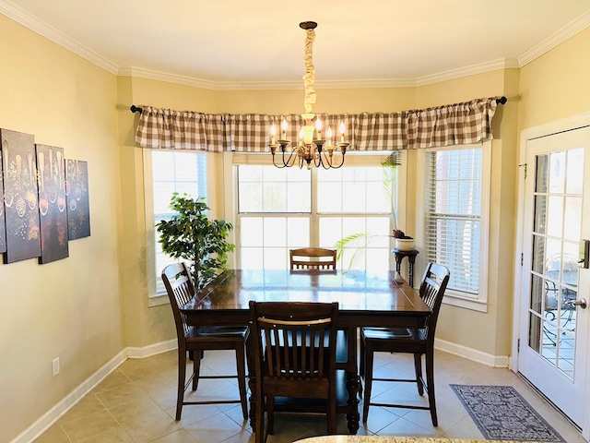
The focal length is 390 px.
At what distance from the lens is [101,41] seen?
2.88 metres

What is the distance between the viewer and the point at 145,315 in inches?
144

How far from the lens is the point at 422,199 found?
12.6 ft

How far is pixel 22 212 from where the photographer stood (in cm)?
235

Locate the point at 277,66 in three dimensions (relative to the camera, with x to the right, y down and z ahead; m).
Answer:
(-0.15, -1.38, 3.46)

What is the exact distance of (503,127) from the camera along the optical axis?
332 cm

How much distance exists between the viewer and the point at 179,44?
9.66ft

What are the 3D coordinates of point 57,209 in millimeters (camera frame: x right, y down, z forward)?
(-1649, -80, 2686)

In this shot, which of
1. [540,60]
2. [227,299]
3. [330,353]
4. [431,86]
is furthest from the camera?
[431,86]

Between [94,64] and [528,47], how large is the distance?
3453 millimetres

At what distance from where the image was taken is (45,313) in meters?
2.59

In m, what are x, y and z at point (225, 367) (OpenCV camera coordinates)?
(-0.62, 1.30, 3.43)

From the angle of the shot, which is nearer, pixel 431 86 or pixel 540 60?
pixel 540 60

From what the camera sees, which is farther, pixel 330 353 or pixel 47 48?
pixel 47 48

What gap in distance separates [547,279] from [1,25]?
399 centimetres

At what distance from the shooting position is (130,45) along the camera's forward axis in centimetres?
296

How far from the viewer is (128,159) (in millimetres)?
3531

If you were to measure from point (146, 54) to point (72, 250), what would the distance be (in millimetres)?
1660

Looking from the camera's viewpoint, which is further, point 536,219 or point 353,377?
point 536,219

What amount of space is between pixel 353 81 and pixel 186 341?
9.35 feet

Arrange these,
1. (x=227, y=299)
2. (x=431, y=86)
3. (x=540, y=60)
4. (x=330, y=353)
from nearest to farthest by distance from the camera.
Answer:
(x=330, y=353) < (x=227, y=299) < (x=540, y=60) < (x=431, y=86)

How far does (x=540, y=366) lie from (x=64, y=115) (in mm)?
4029

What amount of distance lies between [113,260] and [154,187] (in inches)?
29.7
